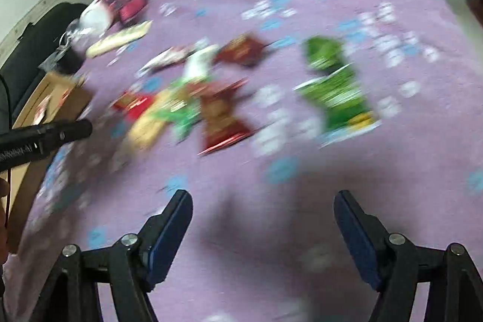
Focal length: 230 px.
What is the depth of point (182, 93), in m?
0.210
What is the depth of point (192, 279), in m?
0.135
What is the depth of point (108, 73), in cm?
30.3
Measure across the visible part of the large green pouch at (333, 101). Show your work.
Physical size ~ 4.6 cm
Edge pixels: (323, 77), (346, 128)
Size in pixels = sqrt((346 - 323)**2 + (128 - 77)**2) = 56 px
